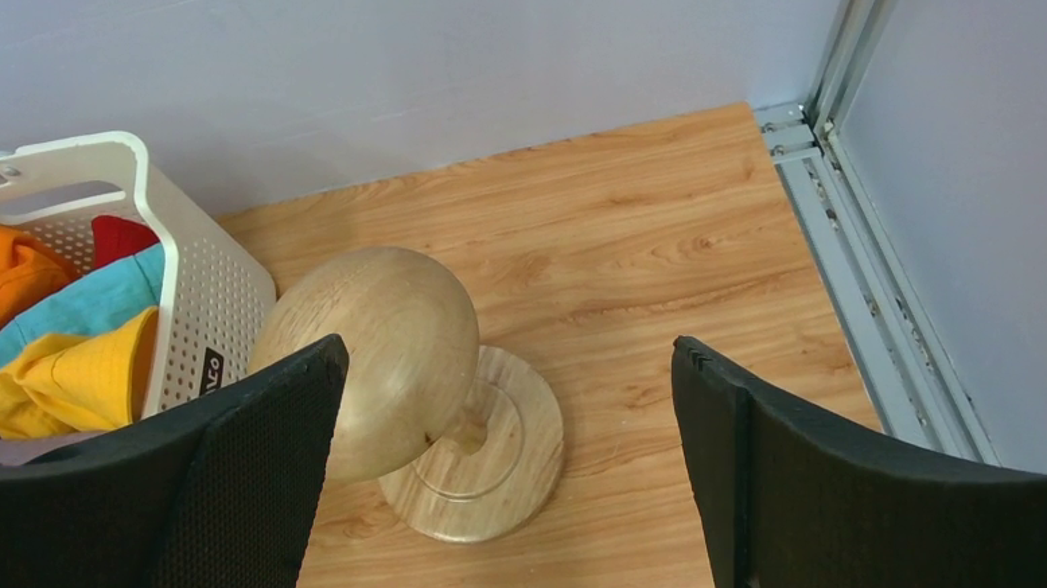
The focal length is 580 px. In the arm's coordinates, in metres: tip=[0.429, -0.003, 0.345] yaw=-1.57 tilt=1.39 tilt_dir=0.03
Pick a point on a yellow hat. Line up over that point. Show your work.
Yellow hat: pixel (69, 388)
Going straight down, the gripper lands at: (596, 517)
Error right in the picture ≈ -0.307 m
Error up in the picture ≈ 0.055 m
Picture right, in the arm's axes = (cos(yaw), sin(yaw)) = (cos(-1.57), sin(-1.57)) = (0.001, -1.000)
Picture up, in the arm's axes = (-sin(yaw), cos(yaw)) = (1.000, 0.001)
Move = error right · picture right + error up · picture up = -0.307 · (0.001, -1.000) + 0.055 · (1.000, 0.001) = (0.055, 0.307) m
Target = tip + move = (0.429, -0.003) + (0.055, 0.307) = (0.484, 0.304) m
Length of the move = √(0.055² + 0.307²) = 0.312 m
Already lined up (within 0.02 m)? 0.312 ≥ 0.02, so no
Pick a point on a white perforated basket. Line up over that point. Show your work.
White perforated basket: pixel (218, 294)
Going straight down, the gripper lands at: (596, 517)
Error right in the picture ≈ -0.282 m
Error up in the picture ≈ 0.154 m
Picture right, in the arm's axes = (cos(yaw), sin(yaw)) = (cos(-1.57), sin(-1.57)) = (0.001, -1.000)
Picture up, in the arm's axes = (-sin(yaw), cos(yaw)) = (1.000, 0.001)
Move = error right · picture right + error up · picture up = -0.282 · (0.001, -1.000) + 0.154 · (1.000, 0.001) = (0.154, 0.282) m
Target = tip + move = (0.429, -0.003) + (0.154, 0.282) = (0.583, 0.279) m
Length of the move = √(0.154² + 0.282²) = 0.321 m
Already lined up (within 0.02 m)? 0.321 ≥ 0.02, so no
